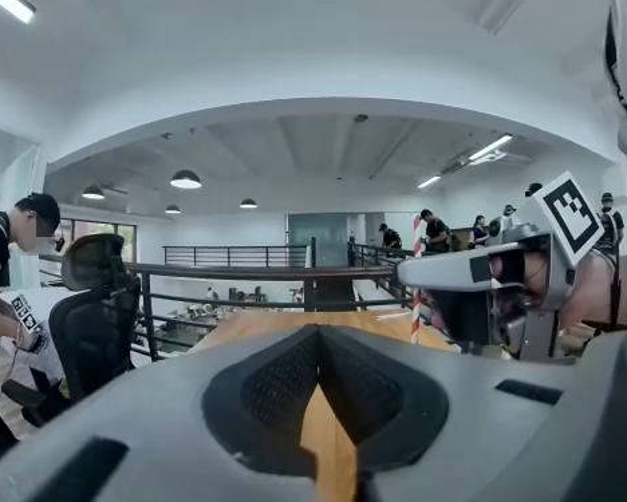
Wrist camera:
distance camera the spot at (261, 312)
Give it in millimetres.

1175 mm.

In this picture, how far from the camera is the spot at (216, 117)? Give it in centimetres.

129 cm.

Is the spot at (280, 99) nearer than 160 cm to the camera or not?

Yes.

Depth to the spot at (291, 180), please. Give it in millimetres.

6450 mm.

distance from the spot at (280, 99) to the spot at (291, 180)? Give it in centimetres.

548 cm.

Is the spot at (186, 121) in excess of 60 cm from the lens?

Yes.

